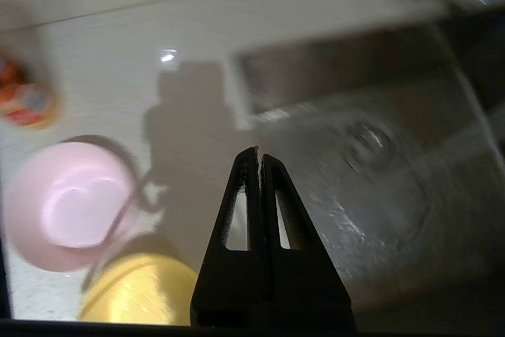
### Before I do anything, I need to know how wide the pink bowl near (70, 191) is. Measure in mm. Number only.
121

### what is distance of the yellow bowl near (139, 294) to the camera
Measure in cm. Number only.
29.8

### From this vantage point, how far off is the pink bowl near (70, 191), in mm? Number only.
324

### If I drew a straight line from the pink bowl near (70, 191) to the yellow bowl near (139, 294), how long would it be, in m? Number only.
0.132

